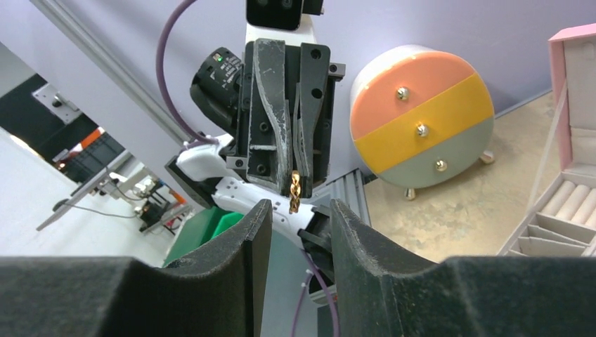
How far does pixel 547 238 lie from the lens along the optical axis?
344 millimetres

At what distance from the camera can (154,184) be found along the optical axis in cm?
150.7

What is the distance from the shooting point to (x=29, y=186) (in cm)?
198.0

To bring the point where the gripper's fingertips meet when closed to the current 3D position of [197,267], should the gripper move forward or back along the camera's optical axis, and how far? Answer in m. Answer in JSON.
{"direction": "back", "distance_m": 0.082}

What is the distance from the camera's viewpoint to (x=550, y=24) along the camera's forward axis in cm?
57.7

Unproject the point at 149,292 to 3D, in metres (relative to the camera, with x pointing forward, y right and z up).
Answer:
(0.036, -0.019, -0.014)

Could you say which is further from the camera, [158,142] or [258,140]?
[158,142]

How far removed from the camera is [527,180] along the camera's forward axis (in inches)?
19.17

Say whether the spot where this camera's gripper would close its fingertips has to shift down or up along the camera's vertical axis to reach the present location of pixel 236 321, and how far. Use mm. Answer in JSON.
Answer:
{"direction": "down", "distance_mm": 18}

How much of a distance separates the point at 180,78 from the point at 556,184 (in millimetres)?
702

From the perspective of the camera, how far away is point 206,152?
440 millimetres

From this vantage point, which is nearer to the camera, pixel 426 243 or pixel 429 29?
pixel 426 243

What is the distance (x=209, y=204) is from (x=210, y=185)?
4.2 cm

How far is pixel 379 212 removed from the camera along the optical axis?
641mm

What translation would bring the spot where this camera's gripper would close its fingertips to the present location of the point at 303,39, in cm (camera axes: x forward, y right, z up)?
(8.4, 0.2, 11.8)

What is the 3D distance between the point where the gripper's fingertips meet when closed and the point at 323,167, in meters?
0.08

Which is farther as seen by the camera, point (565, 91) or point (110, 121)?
point (110, 121)

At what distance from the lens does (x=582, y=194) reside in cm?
35.6

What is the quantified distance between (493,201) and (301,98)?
0.44m

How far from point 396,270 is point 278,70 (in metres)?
0.17

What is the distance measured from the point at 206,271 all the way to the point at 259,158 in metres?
0.16

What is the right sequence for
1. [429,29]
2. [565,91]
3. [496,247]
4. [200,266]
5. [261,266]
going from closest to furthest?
[200,266]
[261,266]
[565,91]
[496,247]
[429,29]

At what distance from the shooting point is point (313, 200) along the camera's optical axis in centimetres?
81.4

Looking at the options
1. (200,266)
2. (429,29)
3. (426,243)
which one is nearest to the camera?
(200,266)

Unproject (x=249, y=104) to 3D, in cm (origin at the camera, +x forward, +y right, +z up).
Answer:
(22.5, -4.0, 5.1)

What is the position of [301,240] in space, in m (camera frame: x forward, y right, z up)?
(0.491, -0.004, -0.108)

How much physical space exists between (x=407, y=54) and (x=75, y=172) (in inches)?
100.52
